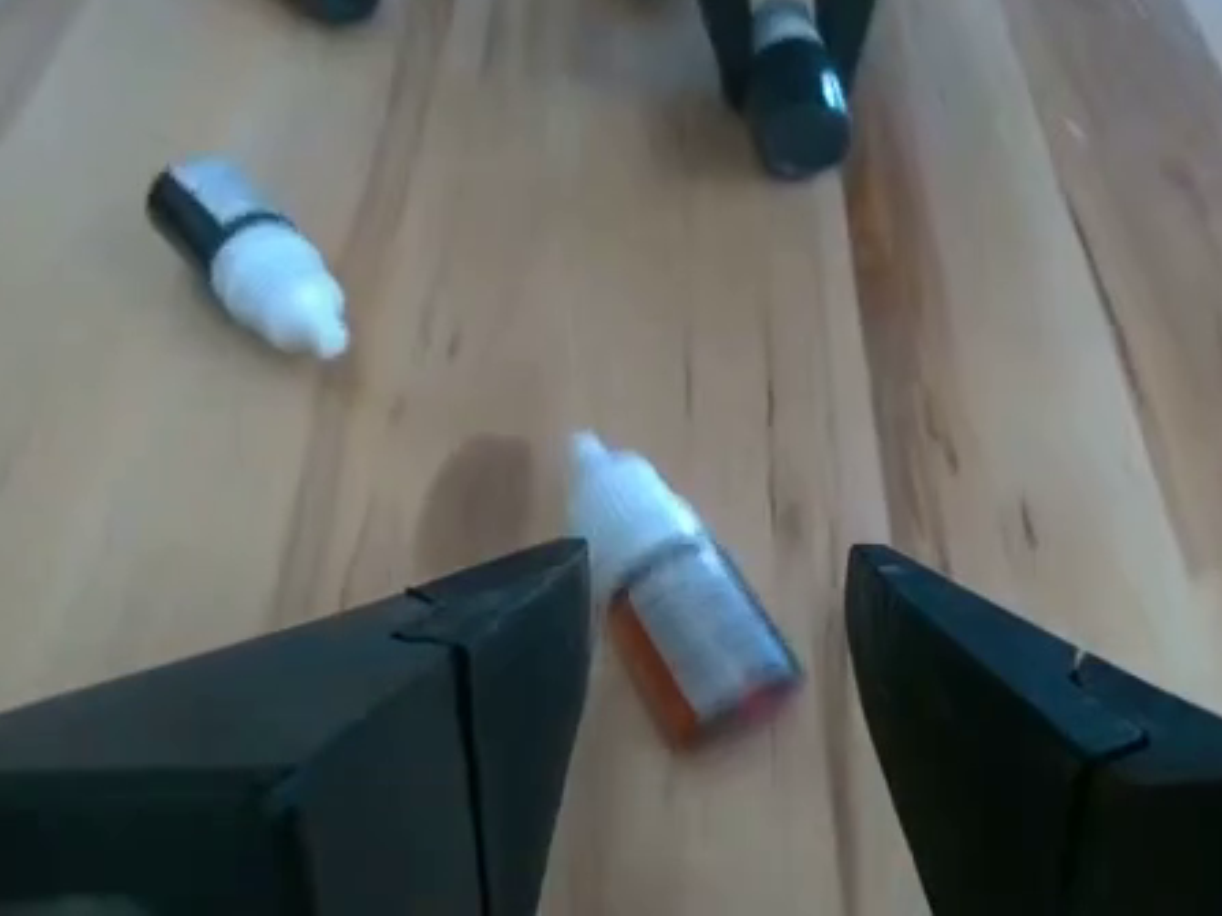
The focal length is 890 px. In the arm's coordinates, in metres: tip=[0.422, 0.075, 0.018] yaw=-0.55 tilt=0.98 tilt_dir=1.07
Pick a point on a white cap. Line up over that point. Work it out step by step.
White cap: pixel (627, 512)
Spot straight below the gripper: (729, 607)
Offset right in the image ≈ -0.014 m
Offset up in the image ≈ 0.015 m
Image right, in the arm's axes = (cos(yaw), sin(yaw)) = (cos(-0.55), sin(-0.55)) = (0.853, -0.523)
Image up, in the arm's axes = (-sin(yaw), cos(yaw)) = (0.523, 0.853)
Move = offset right * image right + offset up * image up = -0.014 * (0.853, -0.523) + 0.015 * (0.523, 0.853) = (-0.004, 0.020) m
Target = tip + move = (0.422, 0.075) + (-0.004, 0.020) = (0.418, 0.095) m
Length of the move = sqrt((-0.004)^2 + 0.020^2) = 0.02040 m
Lined up already (within 0.02 m)? 0.02040 >= 0.02, so no
